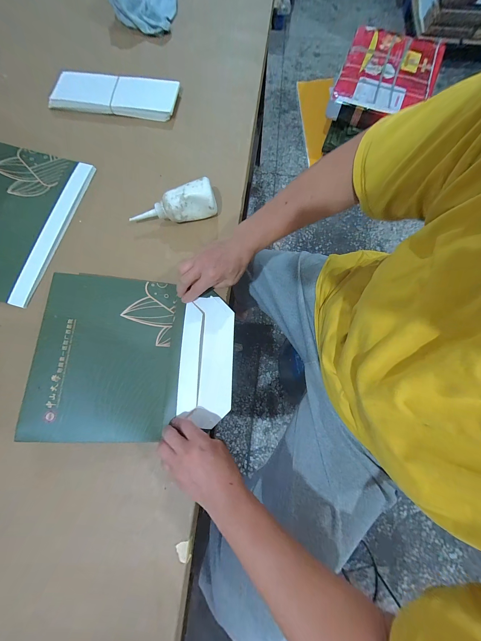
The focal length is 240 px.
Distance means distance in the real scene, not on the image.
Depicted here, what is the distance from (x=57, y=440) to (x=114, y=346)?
0.505 feet

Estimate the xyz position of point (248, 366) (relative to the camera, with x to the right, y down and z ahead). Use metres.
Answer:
(0.038, 0.209, 1.075)

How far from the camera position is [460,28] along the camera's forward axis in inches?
48.15

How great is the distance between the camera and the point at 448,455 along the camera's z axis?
175mm

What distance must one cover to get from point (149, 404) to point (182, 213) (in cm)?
34.2

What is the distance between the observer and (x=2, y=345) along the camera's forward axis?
425mm

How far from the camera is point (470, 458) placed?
0.163 m

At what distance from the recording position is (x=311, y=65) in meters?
1.445

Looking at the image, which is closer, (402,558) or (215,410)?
(215,410)

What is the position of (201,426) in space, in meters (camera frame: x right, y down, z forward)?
(-0.062, 0.170, 0.382)

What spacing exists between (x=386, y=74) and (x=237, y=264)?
1424mm

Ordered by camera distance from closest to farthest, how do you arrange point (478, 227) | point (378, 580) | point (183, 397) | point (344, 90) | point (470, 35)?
point (478, 227) < point (183, 397) < point (378, 580) < point (344, 90) < point (470, 35)

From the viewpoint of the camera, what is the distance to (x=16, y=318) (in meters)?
0.433

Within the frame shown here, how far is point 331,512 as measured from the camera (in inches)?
13.38

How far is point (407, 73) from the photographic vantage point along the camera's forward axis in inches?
43.34

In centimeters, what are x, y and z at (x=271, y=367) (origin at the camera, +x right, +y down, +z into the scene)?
(14.1, 21.2, 107.3)

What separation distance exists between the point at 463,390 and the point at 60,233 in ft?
2.070

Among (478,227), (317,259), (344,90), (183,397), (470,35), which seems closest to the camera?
(478,227)

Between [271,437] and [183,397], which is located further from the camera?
[271,437]

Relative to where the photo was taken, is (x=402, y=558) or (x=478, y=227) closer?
(x=478, y=227)

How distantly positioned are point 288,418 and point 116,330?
841 millimetres

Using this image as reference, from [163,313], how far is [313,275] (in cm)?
30.4

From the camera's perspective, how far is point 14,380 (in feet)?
1.375
